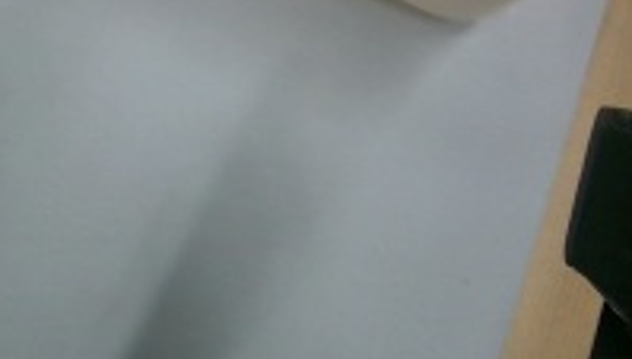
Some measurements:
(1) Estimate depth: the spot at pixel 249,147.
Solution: 0.182 meters.
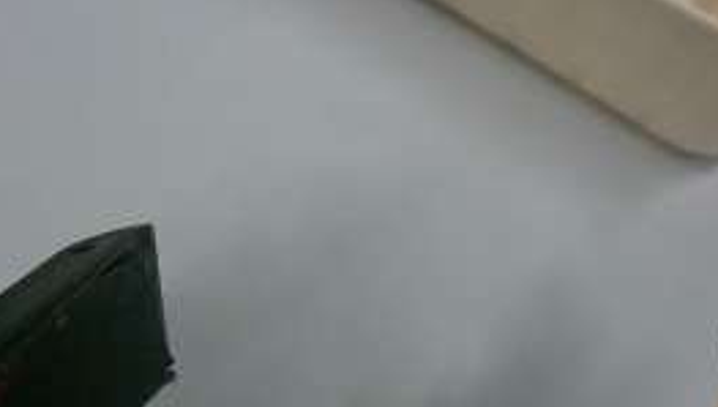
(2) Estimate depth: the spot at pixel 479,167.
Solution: 0.183 meters.
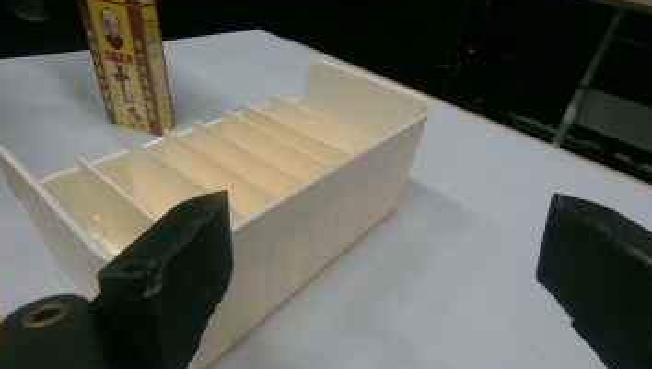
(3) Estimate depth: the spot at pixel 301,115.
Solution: 0.327 meters.
